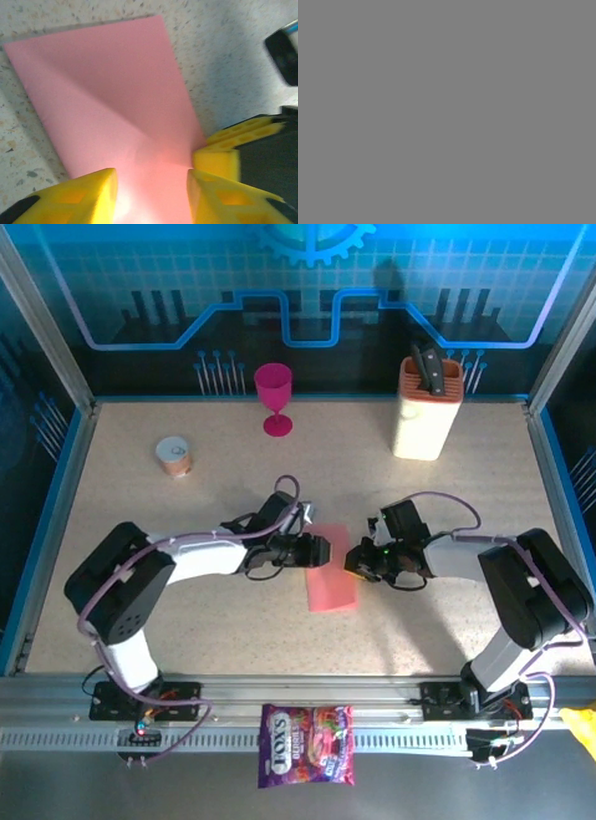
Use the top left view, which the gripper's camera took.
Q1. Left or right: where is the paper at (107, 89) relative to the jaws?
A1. left

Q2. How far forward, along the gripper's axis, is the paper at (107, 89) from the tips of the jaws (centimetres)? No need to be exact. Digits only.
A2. 4

